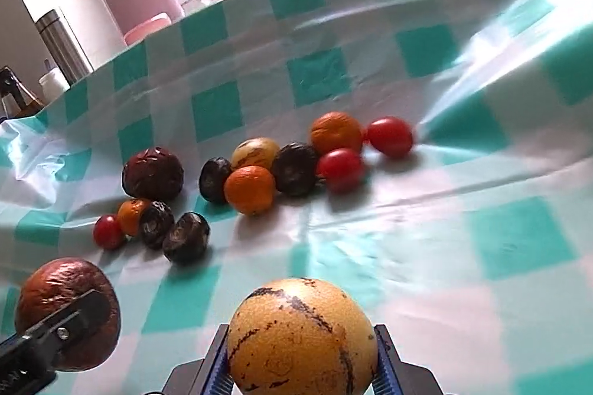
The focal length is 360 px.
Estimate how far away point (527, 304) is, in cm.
15.4
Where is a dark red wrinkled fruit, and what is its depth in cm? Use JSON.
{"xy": [152, 172], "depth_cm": 32.5}
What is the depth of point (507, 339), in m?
0.15
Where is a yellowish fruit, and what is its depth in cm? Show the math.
Position in the image: (255, 152)
Endpoints: (233, 153), (278, 154)
Span in pixels = sqrt((278 - 233)**2 + (154 - 153)**2) = 45 px
Physical span ~ 3.8 cm
Distance from the camera = focal length * physical span / span in pixels = 360 * 3.8 / 45 = 30.4 cm
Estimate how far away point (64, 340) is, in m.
0.13
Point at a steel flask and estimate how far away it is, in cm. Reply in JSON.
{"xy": [63, 36], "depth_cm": 52.1}
